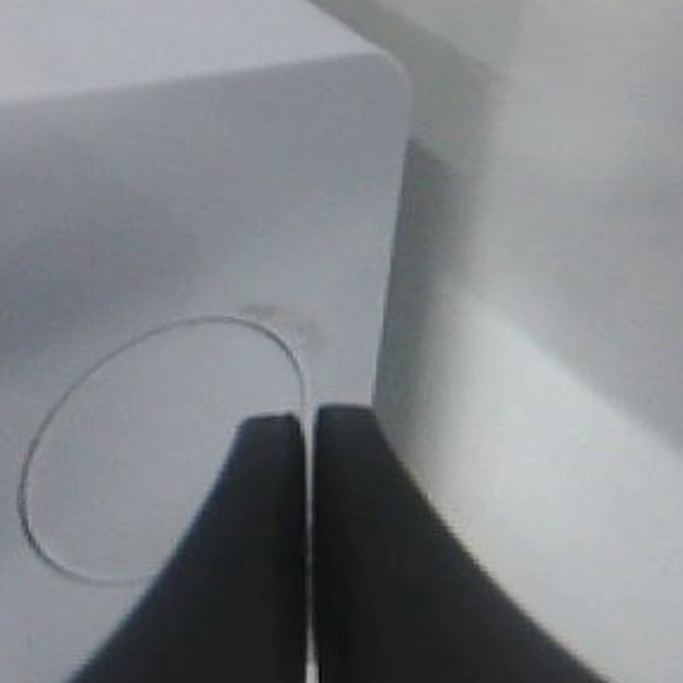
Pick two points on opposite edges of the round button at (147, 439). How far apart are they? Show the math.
True span ≈ 3.4 cm
Edges: (44, 557), (248, 325)
Span in the image = √((248 - 44)² + (557 - 325)²) = 309 px
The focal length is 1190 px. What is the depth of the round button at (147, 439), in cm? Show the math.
Depth = focal length × true span / span in the image = 1190 × 3.4 / 309 = 13.1 cm
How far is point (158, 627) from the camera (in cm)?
8.0
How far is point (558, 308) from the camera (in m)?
0.143
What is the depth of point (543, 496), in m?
0.151
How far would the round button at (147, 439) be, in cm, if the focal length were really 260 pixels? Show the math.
Depth = focal length × true span / span in the image = 260 × 3.4 / 309 = 2.9 cm
